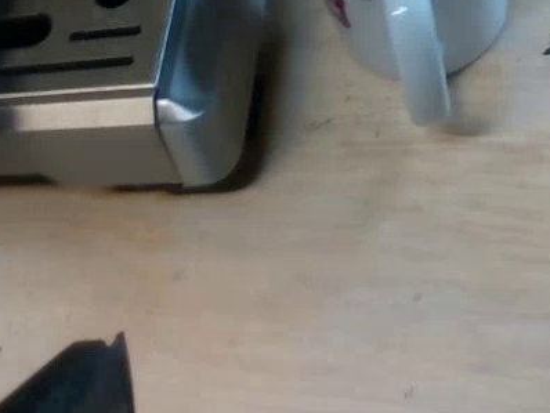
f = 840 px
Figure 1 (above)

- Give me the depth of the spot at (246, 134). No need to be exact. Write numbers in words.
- Three hundred ninety-five millimetres.
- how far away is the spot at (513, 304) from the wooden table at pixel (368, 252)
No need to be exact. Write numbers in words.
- Sixty-three millimetres.
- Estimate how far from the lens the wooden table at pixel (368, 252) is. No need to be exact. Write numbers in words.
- Three hundred forty-seven millimetres.
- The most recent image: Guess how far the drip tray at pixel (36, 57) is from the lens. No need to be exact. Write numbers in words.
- Three hundred seventy-seven millimetres.
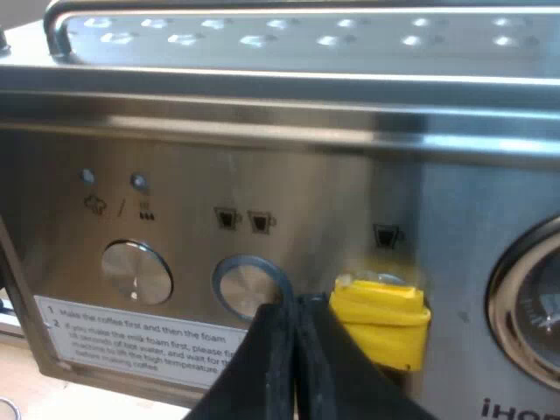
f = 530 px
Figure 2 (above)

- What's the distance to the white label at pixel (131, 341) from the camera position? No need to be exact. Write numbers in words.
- One hundred fifty-three millimetres.
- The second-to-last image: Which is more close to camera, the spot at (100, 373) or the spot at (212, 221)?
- The spot at (100, 373).
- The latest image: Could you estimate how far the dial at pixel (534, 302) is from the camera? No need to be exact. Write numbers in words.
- One hundred twelve millimetres.
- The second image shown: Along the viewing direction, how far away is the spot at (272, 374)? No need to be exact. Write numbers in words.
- Eighty-five millimetres.
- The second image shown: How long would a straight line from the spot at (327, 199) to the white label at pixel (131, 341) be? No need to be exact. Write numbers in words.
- Seventy-nine millimetres.
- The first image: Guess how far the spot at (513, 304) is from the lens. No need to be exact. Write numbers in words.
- Three hundred eighteen millimetres.
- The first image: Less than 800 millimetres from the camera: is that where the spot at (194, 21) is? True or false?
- True.
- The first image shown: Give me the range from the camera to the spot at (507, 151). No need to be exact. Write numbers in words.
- Three hundred forty-nine millimetres.
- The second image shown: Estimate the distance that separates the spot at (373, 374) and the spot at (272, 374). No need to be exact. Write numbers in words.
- Sixteen millimetres.
